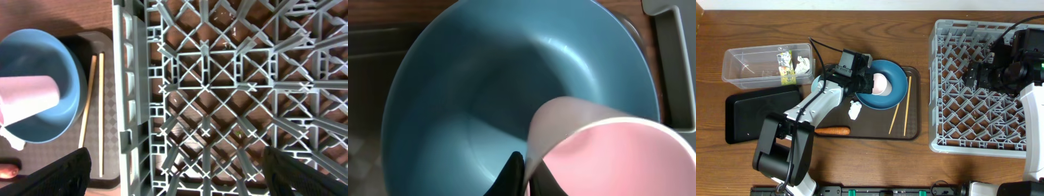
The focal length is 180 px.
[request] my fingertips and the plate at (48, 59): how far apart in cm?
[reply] ~37.1 cm
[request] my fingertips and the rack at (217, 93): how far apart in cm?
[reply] ~21.3 cm
